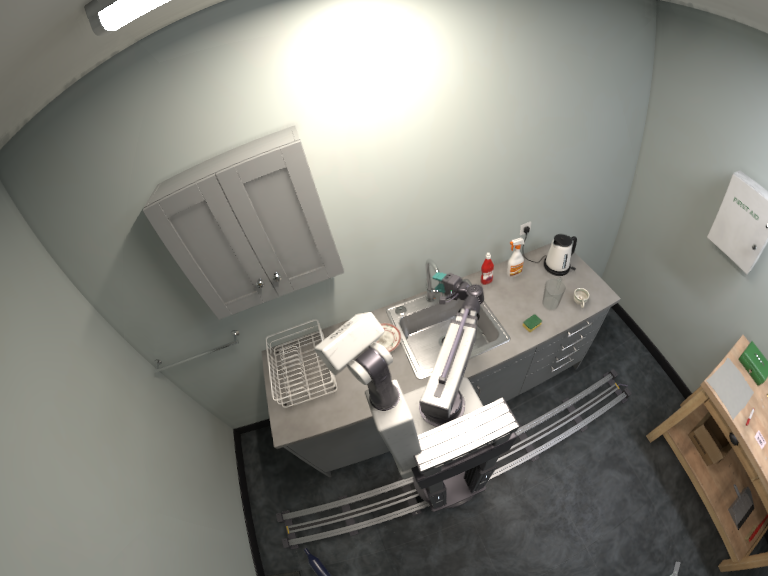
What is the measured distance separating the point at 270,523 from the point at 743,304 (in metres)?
3.57

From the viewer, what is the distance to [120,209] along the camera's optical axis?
1.05 m

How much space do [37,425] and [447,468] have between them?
59.70 inches

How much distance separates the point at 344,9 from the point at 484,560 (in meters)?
2.88

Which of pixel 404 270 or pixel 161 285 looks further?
pixel 404 270

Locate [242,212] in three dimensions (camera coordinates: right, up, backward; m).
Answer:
(-0.490, 0.262, -1.063)

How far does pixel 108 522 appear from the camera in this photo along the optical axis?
31.01 inches

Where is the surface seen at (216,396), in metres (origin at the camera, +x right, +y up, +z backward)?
(-1.166, -0.755, -2.035)

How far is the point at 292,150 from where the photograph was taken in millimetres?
982

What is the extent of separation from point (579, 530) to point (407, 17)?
2.91 meters

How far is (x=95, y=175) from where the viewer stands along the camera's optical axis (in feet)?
3.01

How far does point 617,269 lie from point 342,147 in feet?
8.39

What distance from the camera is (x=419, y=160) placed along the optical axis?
1393mm

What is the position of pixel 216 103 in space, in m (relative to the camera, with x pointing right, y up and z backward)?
(-0.599, 0.660, -0.961)

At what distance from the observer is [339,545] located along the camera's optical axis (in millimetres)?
1757

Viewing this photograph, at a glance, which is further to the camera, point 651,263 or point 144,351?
point 651,263

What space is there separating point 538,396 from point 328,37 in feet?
8.42

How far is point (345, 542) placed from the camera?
1.77 m

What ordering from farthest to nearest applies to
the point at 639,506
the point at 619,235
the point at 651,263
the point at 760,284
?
the point at 619,235 → the point at 651,263 → the point at 639,506 → the point at 760,284

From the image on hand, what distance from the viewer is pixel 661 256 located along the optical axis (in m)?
1.89

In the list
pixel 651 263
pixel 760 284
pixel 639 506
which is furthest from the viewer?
pixel 651 263

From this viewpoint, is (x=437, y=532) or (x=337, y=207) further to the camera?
(x=437, y=532)

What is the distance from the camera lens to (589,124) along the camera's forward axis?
1.50 m
